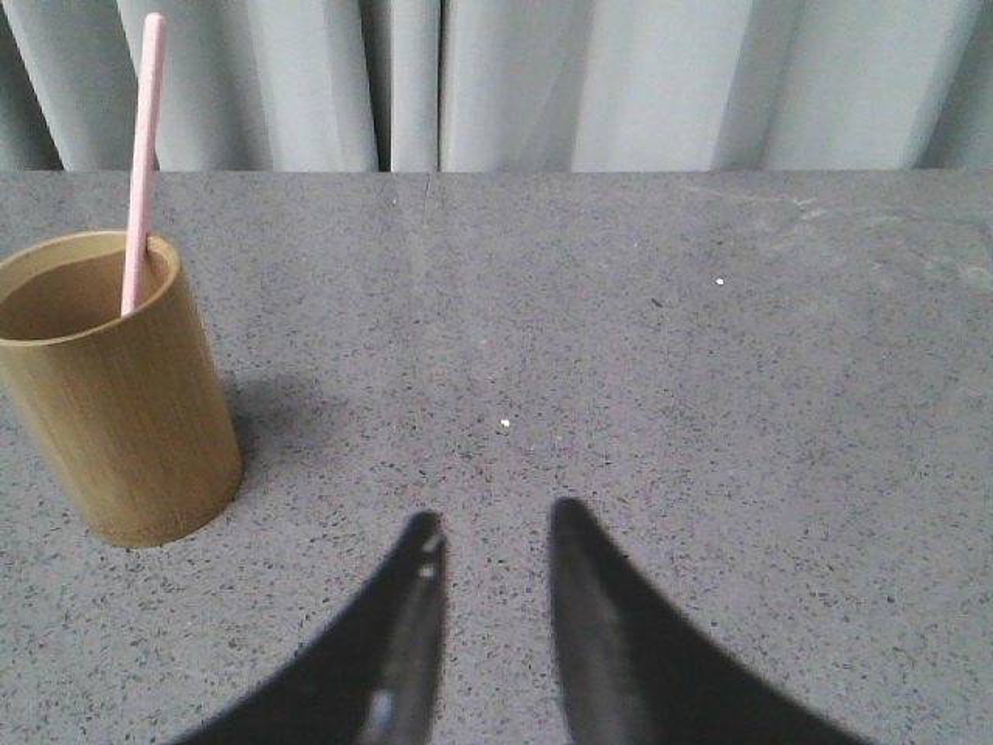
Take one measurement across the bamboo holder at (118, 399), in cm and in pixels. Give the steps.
True size ≈ 14.5 cm
Edges: (64, 236), (159, 542)
Size in pixels = √((159 - 64)² + (542 - 236)²) = 320 px
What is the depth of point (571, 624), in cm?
9.3
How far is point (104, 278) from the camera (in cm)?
34.9
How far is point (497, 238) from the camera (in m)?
0.581
